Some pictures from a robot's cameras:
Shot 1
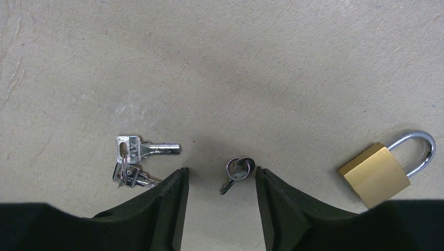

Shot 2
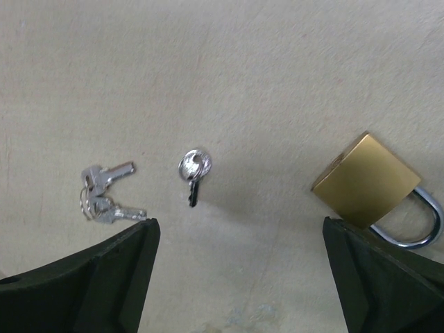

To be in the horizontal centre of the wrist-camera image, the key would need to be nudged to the right.
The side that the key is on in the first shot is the left.
